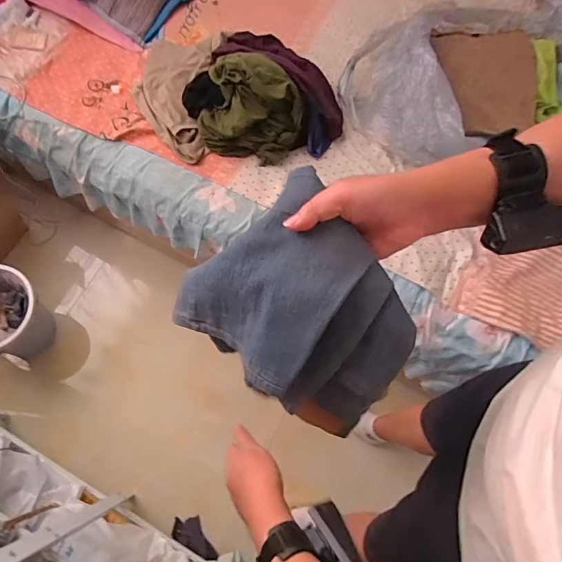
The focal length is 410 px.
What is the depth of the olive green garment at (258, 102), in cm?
110.5
